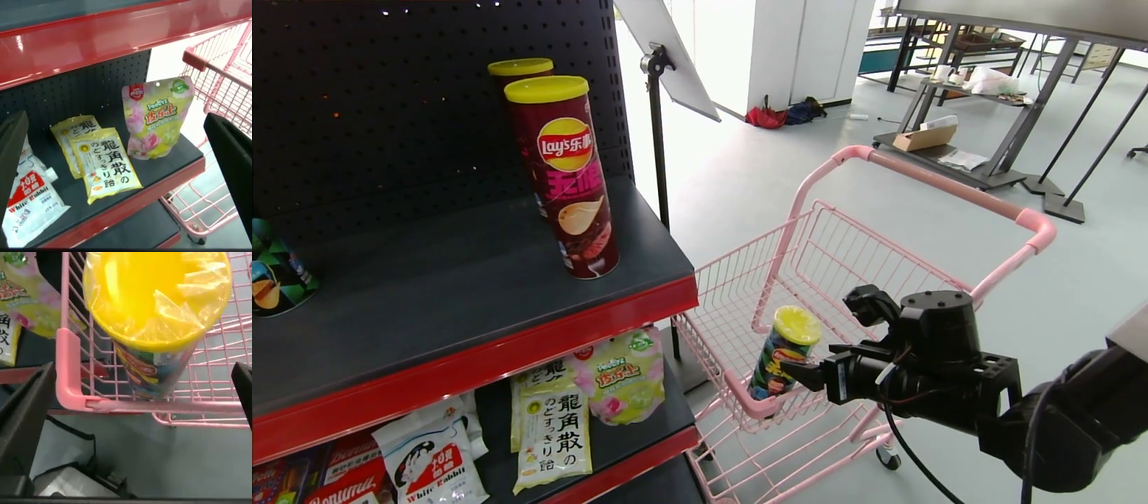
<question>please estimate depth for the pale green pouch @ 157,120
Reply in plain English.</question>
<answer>From the lens, the pale green pouch @ 157,120 is about 54.9cm away.</answer>
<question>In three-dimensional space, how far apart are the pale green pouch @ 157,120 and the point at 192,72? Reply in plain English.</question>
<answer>The Euclidean distance from the pale green pouch @ 157,120 to the point at 192,72 measures 16.2cm.</answer>
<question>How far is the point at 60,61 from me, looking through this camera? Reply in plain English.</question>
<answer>The scene depth at the point at 60,61 is 19.0cm.</answer>
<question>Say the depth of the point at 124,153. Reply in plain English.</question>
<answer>The point at 124,153 lies at roughly 59.1cm from the camera.</answer>
